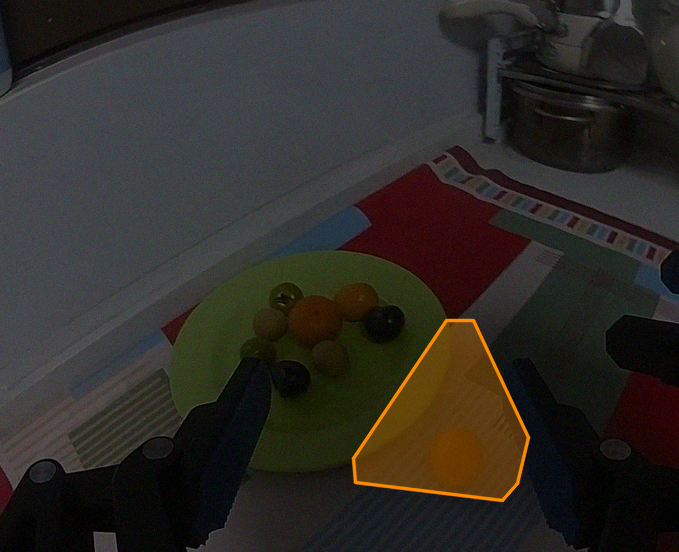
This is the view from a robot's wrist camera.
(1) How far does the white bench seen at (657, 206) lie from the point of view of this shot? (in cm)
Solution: 43.2 cm
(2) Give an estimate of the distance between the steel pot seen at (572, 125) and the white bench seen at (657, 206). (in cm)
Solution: 15.5 cm
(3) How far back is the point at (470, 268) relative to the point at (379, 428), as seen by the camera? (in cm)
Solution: 13.1 cm
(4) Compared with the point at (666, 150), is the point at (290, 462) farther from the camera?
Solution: No
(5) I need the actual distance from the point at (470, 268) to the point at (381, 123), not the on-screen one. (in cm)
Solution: 20.5 cm
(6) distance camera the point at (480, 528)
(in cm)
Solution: 21.0 cm
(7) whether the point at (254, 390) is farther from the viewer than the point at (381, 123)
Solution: No
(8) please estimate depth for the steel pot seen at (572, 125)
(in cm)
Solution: 47.1 cm
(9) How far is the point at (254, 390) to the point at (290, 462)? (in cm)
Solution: 16.4 cm
